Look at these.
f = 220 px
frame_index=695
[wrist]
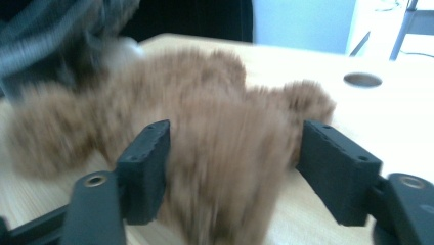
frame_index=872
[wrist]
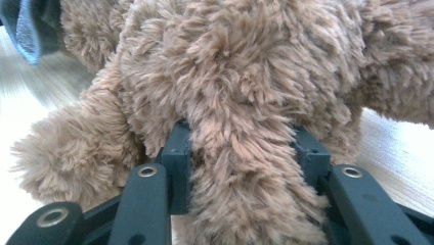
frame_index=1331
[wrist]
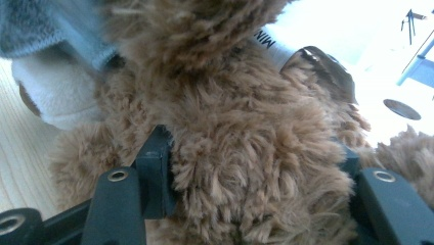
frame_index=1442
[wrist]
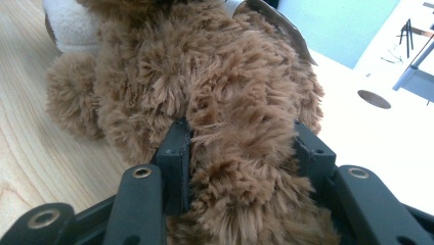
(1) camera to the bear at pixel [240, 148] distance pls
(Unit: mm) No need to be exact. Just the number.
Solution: 80
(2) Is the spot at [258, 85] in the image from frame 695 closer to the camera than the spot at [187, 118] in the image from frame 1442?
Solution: no
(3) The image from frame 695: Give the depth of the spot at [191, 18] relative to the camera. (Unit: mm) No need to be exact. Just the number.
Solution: 1425
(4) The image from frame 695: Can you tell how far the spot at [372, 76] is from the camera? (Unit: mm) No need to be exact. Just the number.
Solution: 337
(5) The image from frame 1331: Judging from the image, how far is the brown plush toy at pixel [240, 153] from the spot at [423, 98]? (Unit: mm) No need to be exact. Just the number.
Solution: 443
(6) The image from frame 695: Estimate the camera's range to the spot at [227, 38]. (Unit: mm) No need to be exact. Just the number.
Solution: 1471
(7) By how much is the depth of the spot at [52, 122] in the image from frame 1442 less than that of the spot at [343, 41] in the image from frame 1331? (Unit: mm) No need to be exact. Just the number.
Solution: 1348
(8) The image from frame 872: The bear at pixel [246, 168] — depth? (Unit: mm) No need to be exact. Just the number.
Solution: 73
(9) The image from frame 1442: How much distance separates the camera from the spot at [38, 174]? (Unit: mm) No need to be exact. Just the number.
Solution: 137
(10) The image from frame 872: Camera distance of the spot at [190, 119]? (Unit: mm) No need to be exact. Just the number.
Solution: 86
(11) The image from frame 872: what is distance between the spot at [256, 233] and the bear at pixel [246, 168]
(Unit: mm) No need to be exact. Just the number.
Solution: 20
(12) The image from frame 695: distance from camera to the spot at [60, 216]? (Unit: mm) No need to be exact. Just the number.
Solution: 59
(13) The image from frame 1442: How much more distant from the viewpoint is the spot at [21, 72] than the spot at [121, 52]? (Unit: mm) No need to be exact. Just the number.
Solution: 108
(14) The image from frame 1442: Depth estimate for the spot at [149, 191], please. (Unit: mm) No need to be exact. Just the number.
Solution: 61
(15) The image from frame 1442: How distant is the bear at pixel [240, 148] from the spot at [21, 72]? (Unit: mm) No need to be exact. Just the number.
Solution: 240
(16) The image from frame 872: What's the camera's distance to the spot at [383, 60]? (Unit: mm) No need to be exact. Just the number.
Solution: 87
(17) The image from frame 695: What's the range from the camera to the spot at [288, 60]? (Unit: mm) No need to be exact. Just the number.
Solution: 419
